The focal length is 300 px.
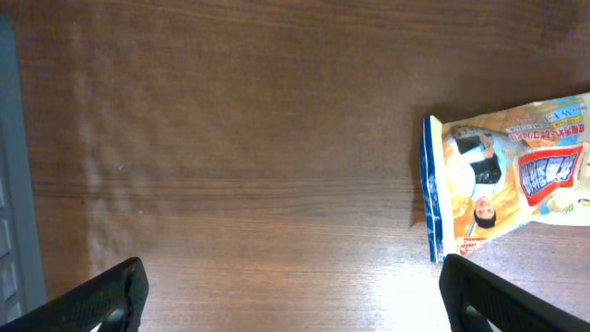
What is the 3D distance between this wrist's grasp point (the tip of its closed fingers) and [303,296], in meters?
0.24

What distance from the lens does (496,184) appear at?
27.4 centimetres

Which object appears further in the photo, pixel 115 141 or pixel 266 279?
pixel 266 279

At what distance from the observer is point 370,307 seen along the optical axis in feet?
1.06

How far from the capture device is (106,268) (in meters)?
0.29

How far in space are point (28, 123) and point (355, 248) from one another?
12.67 inches

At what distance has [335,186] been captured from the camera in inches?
11.41

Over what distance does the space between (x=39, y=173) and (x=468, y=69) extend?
403 mm

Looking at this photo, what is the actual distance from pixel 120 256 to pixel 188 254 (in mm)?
66

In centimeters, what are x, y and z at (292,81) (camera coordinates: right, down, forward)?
(-0.4, -7.6, 26.6)

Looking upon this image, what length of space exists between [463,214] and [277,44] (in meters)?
0.23

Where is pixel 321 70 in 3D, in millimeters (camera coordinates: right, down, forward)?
(21, -86, 265)

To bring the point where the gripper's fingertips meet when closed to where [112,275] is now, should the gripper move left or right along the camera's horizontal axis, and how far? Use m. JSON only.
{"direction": "left", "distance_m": 0.048}

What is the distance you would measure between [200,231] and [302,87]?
0.550ft

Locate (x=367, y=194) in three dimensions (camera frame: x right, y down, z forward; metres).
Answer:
(0.069, 0.026, 0.294)

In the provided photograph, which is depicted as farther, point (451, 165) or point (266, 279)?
point (266, 279)

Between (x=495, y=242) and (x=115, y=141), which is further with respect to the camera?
(x=495, y=242)

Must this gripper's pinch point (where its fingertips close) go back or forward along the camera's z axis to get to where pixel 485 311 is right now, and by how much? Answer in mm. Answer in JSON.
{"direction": "back", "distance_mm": 21}

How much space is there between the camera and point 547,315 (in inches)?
2.48

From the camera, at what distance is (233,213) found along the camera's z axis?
289 millimetres

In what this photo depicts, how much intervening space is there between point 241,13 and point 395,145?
181 millimetres

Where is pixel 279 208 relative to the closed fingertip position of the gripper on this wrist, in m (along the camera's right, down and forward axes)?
(-0.016, 0.007, 0.195)

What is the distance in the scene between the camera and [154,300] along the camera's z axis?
30.3cm

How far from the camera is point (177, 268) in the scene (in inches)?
11.71

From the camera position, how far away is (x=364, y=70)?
0.27 meters
